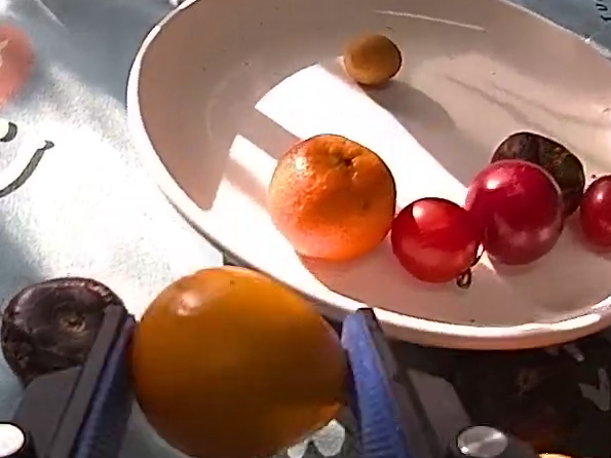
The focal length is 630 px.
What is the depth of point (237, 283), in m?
0.113
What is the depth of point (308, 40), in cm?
33.9
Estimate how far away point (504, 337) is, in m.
0.170
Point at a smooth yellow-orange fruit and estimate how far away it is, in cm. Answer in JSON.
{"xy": [233, 379], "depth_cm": 10.3}
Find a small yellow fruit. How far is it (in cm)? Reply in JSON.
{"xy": [371, 58], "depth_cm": 30.4}
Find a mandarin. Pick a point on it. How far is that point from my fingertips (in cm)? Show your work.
Where the fingertips would meet: at (237, 326), depth ≈ 13.1 cm
Mandarin: at (330, 196), depth ≈ 20.5 cm
Forward = object depth − fingertip depth = 20.5 − 13.1 = 7.4 cm
Right of the fingertips ≈ 3.0 cm
Down from the fingertips ≈ -2.4 cm
Straight-line distance = √(forward² + right² + down²) = √(7.4² + 3.0² + (-2.4)²) = 8.3 cm
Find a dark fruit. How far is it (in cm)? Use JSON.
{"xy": [48, 328], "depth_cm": 18.7}
